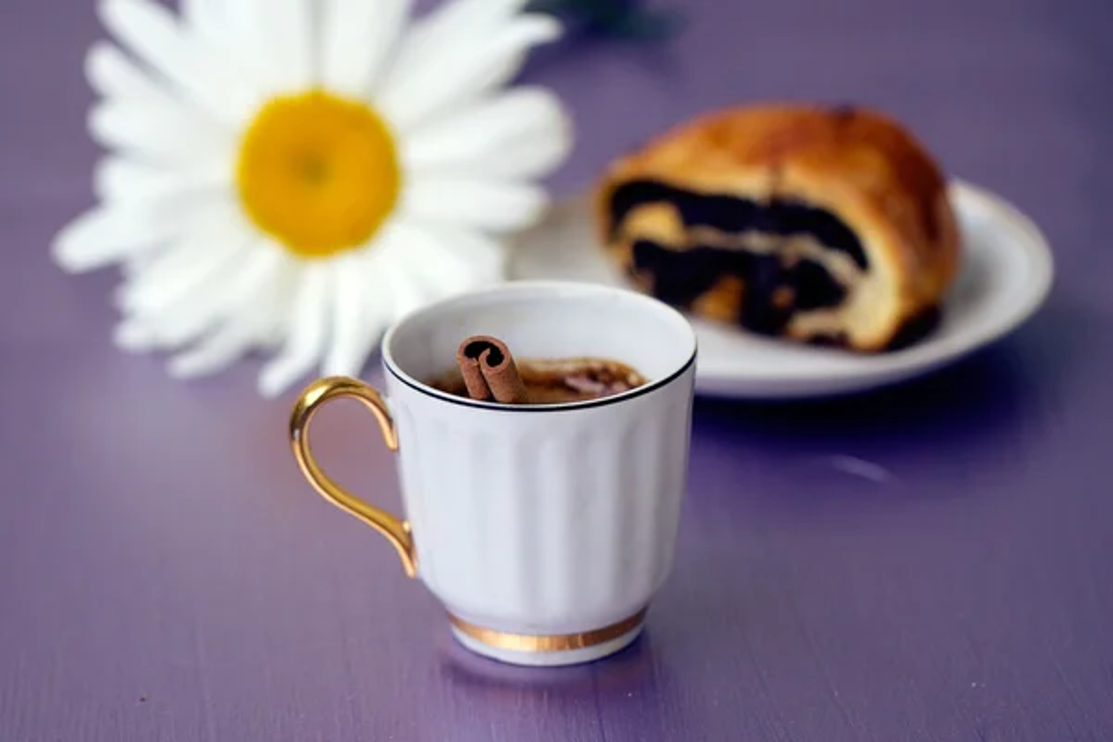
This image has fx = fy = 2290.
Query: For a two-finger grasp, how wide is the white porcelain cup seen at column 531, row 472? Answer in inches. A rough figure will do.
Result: 3 in
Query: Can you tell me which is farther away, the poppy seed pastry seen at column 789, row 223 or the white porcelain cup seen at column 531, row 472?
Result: the poppy seed pastry
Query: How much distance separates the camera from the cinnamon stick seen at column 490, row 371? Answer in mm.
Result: 447 mm
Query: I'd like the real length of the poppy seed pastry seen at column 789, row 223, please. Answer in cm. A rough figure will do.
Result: 10 cm
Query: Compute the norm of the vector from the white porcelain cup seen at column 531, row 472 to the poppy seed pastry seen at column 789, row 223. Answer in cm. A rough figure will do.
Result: 18 cm
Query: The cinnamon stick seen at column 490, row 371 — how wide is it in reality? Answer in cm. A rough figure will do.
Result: 1 cm
